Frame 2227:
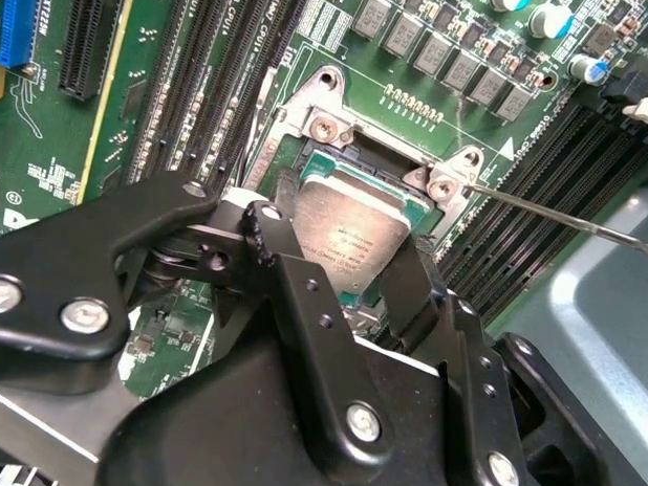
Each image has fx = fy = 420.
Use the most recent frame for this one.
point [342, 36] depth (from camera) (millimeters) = 123
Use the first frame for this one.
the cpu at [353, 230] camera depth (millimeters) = 146
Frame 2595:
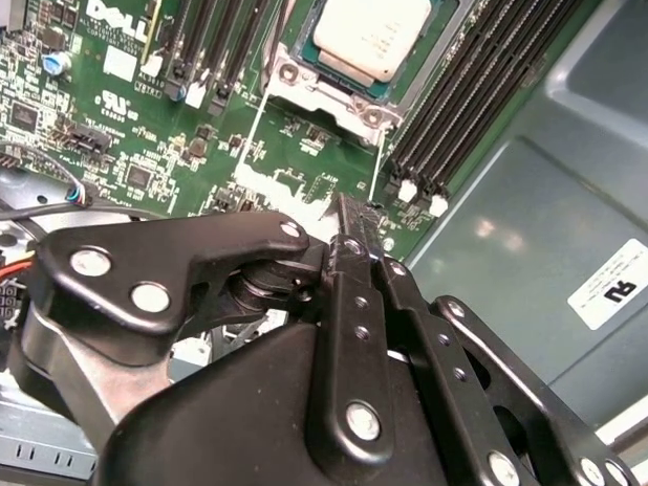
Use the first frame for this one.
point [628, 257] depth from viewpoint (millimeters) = 153
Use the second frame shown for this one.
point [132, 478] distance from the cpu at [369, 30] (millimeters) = 186
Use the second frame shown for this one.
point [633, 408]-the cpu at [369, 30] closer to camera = point [633, 408]
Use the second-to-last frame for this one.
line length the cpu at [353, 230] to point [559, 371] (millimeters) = 93
